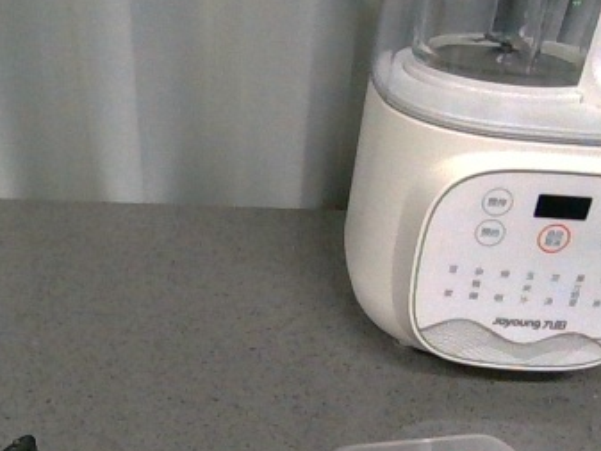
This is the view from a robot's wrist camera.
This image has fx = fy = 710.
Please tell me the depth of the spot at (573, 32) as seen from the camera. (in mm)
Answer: That's 464 mm.
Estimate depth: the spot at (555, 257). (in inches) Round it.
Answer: Depth: 16 in.
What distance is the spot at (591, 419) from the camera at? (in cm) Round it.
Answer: About 45 cm.
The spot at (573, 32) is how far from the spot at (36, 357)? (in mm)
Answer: About 400 mm apart.
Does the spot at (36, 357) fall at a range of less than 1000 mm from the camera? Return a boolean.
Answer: True
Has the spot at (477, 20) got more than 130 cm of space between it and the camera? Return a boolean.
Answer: False
